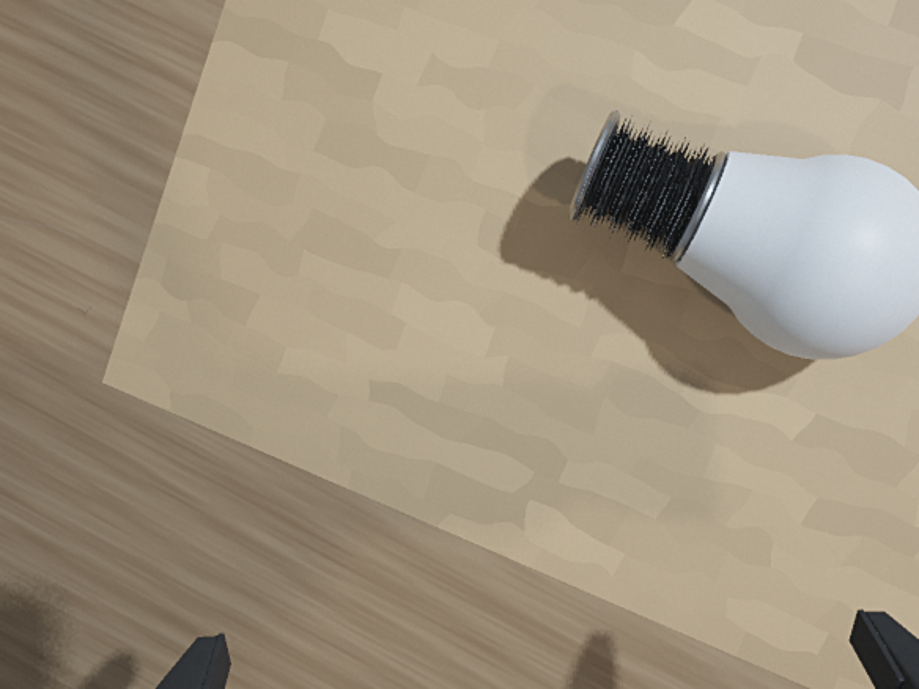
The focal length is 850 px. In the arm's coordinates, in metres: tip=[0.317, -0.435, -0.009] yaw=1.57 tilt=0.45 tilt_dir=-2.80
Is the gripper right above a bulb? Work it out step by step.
Bulb: at (776, 236)
Where the gripper would land: (556, 514)
Error right in the picture ≈ 0.046 m
Error up in the picture ≈ 0.066 m
Picture right, in the arm's axes = (cos(yaw), sin(yaw)) = (cos(1.57), sin(1.57)) = (0.001, 1.000)
Picture up, in the arm's axes = (-sin(yaw), cos(yaw)) = (-1.000, 0.001)
Move = error right · picture right + error up · picture up = 0.046 · (0.001, 1.000) + 0.066 · (-1.000, 0.001) = (-0.066, 0.046) m
Goal = tip + move = (0.317, -0.435) + (-0.066, 0.046) = (0.251, -0.389) m
Length of the move = √((-0.066)² + 0.046²) = 0.080 m
Lined up (within 0.02 m)? 0.080 ≥ 0.02, so no
